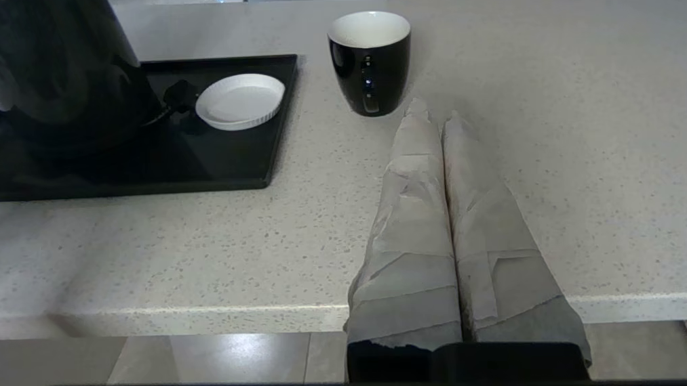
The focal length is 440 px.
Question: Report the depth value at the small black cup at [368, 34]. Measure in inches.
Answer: Roughly 19.8 inches.

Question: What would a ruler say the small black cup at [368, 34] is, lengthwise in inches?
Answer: Roughly 4.8 inches.

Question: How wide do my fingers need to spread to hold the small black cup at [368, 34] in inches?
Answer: Roughly 3.1 inches.

